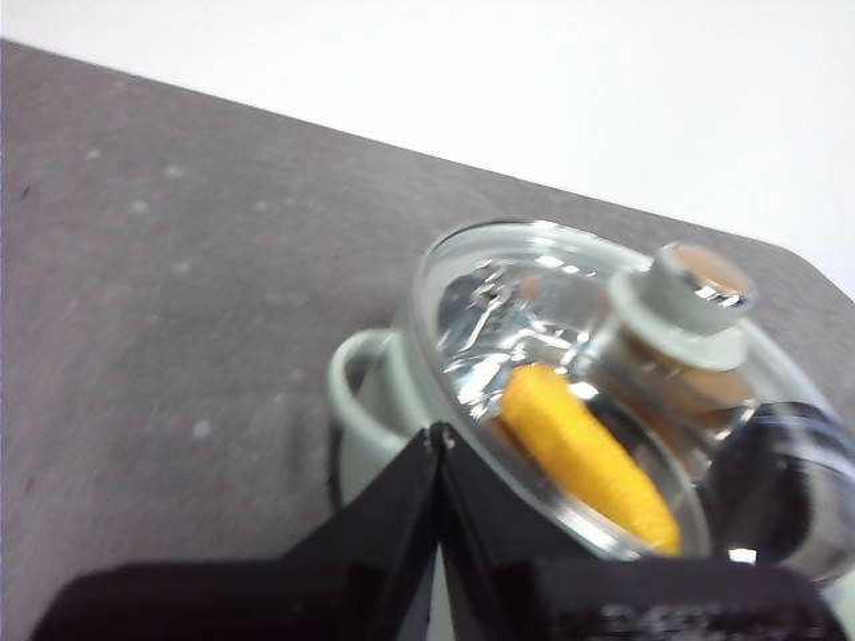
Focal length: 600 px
Rejecting the object shown lower in the frame, which of the yellow corn near x=581, y=456 or the lid near x=535, y=307 would be chosen? Format: JSON

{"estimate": "the lid"}

Pushing it away from the image centre, which direction does the yellow corn near x=581, y=456 go: right or left? Format: JSON

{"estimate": "right"}

